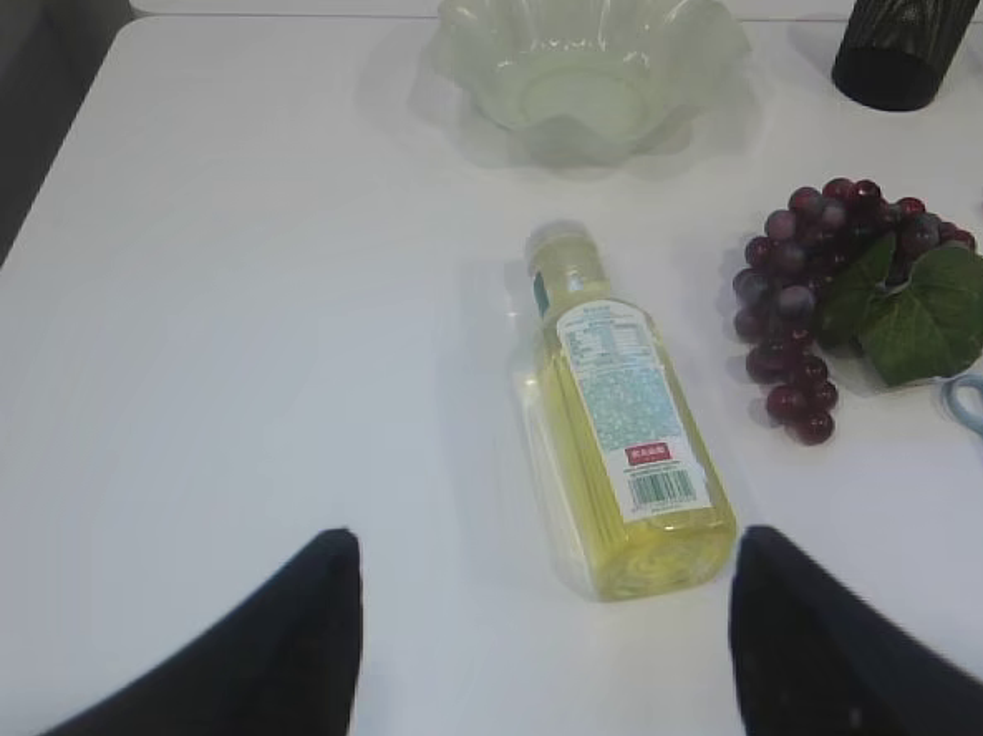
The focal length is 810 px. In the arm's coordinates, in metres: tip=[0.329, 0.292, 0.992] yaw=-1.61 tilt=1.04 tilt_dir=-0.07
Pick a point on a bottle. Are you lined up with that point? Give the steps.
Bottle: at (642, 488)
Going straight down, the gripper lands: below the picture
Gap right in the picture ≈ 0.053 m
Gap up in the picture ≈ 0.118 m
Picture right, in the arm's axes = (cos(yaw), sin(yaw)) = (cos(-1.61), sin(-1.61)) = (-0.039, -0.999)
Picture up, in the arm's axes = (-sin(yaw), cos(yaw)) = (0.999, -0.039)
Move = gap right * picture right + gap up * picture up = 0.053 * (-0.039, -0.999) + 0.118 * (0.999, -0.039) = (0.116, -0.058) m
New position = tip + move = (0.329, 0.292) + (0.116, -0.058) = (0.445, 0.234) m
Distance to move = sqrt(0.116^2 + (-0.058)^2) = 0.130 m
Lined up (within 0.02 m)? 0.130 >= 0.02, so no
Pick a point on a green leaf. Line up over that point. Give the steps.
Green leaf: at (841, 317)
Going straight down, the gripper lands: below the picture
Gap right in the picture ≈ 0.174 m
Gap up in the picture ≈ 0.243 m
Picture right, in the arm's axes = (cos(yaw), sin(yaw)) = (cos(-1.61), sin(-1.61)) = (-0.039, -0.999)
Picture up, in the arm's axes = (-sin(yaw), cos(yaw)) = (0.999, -0.039)
Move = gap right * picture right + gap up * picture up = 0.174 * (-0.039, -0.999) + 0.243 * (0.999, -0.039) = (0.236, -0.183) m
New position = tip + move = (0.329, 0.292) + (0.236, -0.183) = (0.565, 0.109) m
Distance to move = sqrt(0.236^2 + (-0.183)^2) = 0.299 m
Lined up already (within 0.02 m)? 0.299 >= 0.02, so no
